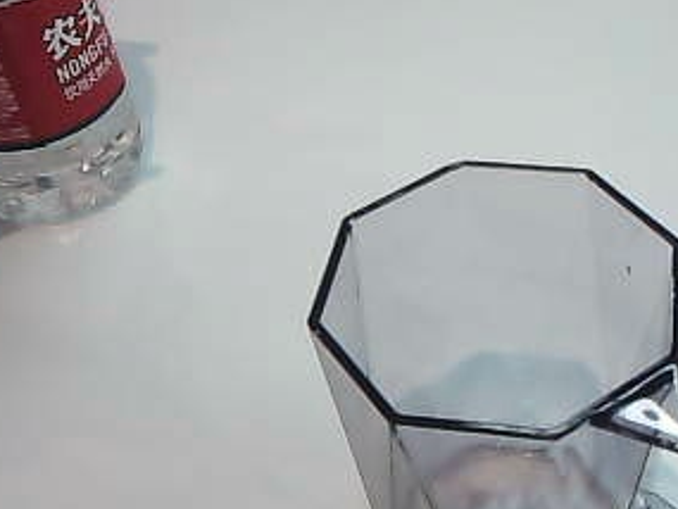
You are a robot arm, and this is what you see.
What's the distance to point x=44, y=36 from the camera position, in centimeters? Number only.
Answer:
36.0
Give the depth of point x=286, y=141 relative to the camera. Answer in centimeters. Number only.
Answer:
42.6
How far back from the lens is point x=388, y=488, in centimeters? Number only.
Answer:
23.0
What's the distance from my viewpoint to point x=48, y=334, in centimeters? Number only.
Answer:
36.9
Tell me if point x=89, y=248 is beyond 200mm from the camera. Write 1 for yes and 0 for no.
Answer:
1
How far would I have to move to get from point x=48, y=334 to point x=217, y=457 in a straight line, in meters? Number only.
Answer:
0.081
